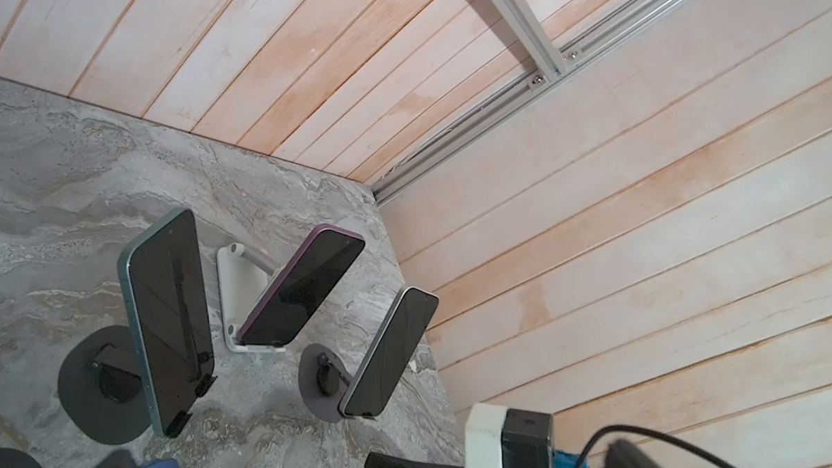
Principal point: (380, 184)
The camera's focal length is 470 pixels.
Input: Can you work out the 3D position of the dark-edged phone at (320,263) relative to the camera? Please use x right, y up, z backward and give the numbers in centimeters.
Output: (-4.8, -5.5, -45.6)
